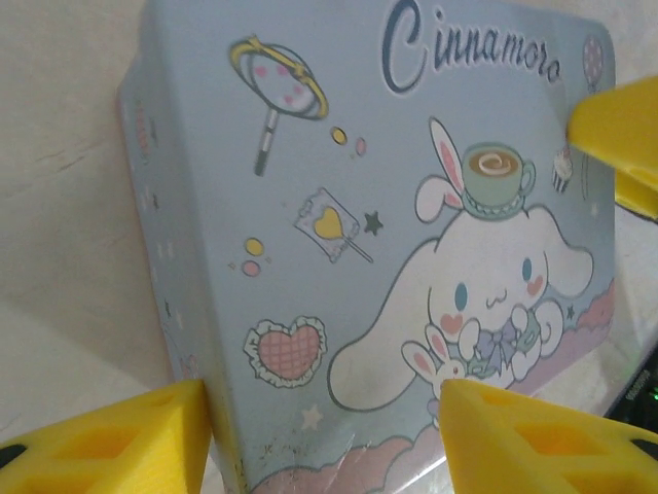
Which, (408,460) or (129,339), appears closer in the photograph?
(408,460)

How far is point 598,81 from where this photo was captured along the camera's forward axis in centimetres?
14.9

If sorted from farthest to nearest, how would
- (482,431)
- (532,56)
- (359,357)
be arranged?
(532,56), (359,357), (482,431)

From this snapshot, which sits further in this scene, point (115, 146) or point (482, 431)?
point (115, 146)

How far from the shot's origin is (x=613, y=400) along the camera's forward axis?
1.182 feet

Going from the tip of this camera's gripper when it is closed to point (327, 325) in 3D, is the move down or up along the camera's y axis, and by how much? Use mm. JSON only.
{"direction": "up", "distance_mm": 18}

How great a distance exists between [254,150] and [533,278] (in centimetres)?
10.4

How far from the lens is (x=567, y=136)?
13.8 cm

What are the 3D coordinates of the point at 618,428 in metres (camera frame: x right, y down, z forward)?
(0.049, 0.030, 0.067)

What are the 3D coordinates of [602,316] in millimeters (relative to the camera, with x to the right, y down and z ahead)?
(116, 28, 166)

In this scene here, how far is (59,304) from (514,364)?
14.7cm

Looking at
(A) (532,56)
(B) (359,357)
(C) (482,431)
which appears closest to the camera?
(C) (482,431)

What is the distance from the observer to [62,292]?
127mm

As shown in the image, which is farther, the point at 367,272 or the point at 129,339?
the point at 129,339

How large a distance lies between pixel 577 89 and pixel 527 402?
12.0cm

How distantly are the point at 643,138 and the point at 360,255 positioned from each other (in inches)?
3.79

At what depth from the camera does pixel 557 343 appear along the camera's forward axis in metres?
0.146

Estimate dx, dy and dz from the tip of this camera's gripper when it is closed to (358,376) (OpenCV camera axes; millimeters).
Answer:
(7, -6, 0)

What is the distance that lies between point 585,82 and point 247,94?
0.133 meters

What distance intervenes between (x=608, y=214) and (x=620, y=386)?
296 millimetres

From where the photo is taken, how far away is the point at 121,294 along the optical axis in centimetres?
13.7

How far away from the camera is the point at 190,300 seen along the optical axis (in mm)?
85

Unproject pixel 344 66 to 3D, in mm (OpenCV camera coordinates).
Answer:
(5, -40, 88)

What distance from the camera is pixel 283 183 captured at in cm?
8.1

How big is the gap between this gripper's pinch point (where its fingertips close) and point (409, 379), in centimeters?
2.3

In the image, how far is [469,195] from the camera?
4.44 inches

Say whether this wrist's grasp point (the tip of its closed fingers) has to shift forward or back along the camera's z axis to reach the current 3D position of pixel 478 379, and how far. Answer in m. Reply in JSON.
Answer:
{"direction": "forward", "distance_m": 0.026}
